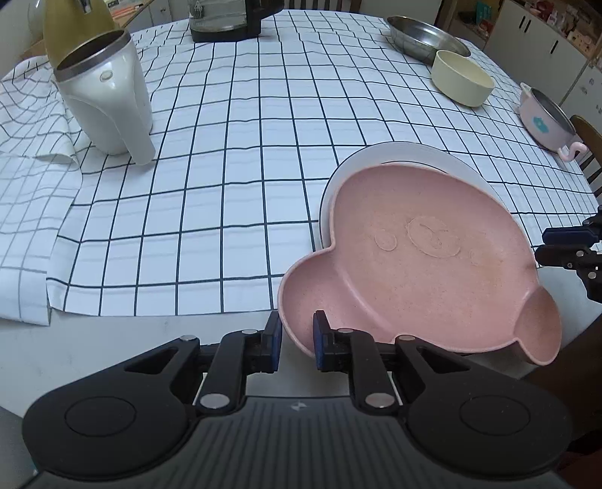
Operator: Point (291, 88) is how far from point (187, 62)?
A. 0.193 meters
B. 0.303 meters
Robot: A
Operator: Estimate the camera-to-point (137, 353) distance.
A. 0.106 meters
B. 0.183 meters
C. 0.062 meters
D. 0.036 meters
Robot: B
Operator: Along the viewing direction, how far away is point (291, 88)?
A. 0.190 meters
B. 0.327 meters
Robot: B
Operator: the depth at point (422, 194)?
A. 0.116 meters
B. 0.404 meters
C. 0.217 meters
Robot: C
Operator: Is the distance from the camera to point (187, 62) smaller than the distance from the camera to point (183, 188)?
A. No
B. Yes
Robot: A
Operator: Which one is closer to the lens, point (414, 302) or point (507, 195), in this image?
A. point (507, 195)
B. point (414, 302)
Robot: B
